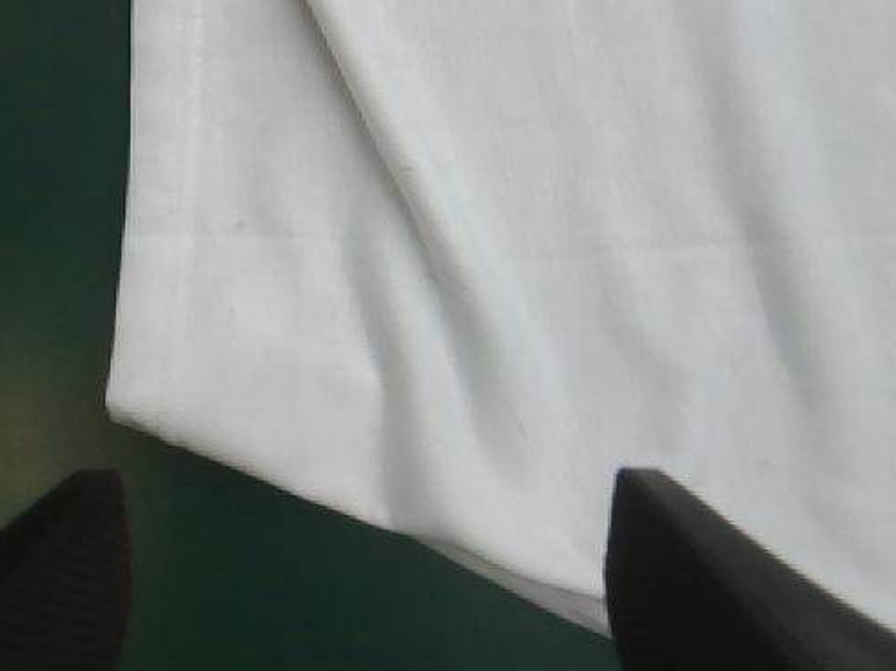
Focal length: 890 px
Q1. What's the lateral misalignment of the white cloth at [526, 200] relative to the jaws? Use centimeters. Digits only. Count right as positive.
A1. 5.0

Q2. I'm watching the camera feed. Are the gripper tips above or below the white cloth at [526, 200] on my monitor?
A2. below

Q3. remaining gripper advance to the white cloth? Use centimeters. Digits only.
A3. 17.1

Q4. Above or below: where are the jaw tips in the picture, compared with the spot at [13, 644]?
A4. above

